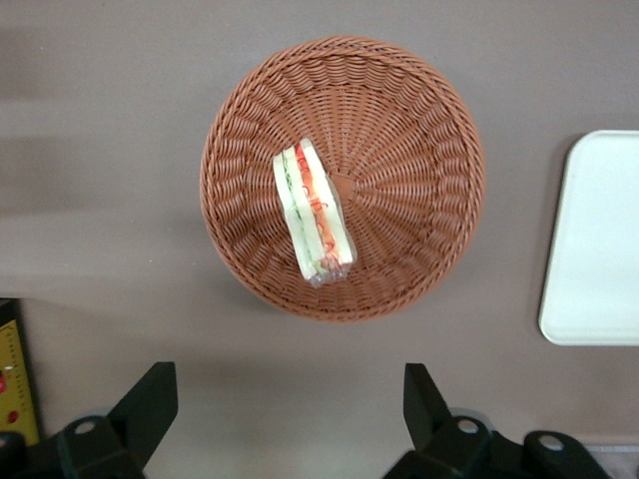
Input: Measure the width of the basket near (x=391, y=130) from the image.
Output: 288mm
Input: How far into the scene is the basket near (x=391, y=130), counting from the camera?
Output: 422mm
